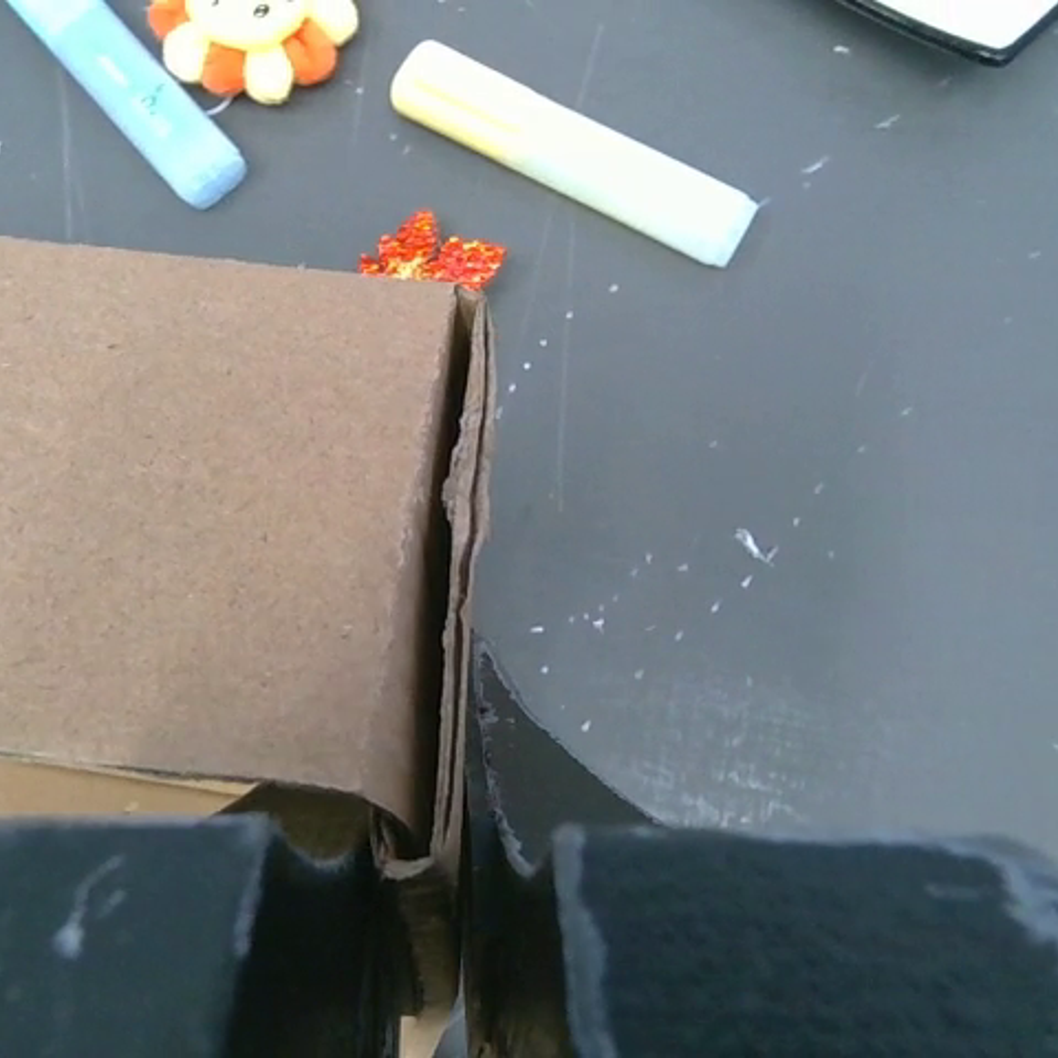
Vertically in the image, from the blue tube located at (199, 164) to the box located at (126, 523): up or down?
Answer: down
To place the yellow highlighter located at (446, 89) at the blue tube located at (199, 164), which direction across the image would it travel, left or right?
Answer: left
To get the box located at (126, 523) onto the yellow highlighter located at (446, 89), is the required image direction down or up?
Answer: up
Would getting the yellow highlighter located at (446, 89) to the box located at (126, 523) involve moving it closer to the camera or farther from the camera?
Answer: closer
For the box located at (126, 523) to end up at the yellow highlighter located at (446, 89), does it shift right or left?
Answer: right
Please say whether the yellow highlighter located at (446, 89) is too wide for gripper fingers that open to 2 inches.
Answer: No
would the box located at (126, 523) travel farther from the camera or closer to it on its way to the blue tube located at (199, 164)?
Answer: farther
